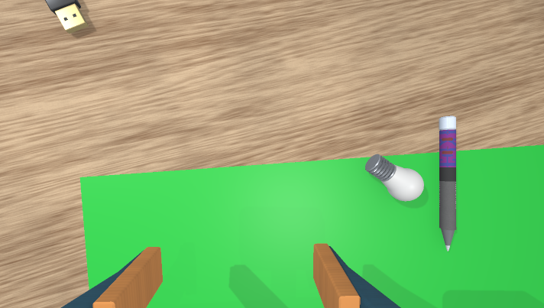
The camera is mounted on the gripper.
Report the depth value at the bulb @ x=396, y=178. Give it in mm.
172 millimeters
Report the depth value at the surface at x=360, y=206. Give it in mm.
187 millimeters
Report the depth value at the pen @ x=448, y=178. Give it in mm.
191 millimeters
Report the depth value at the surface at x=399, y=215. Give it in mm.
193 millimeters
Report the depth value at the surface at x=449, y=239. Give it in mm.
191 millimeters
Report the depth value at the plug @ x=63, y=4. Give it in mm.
150 millimeters
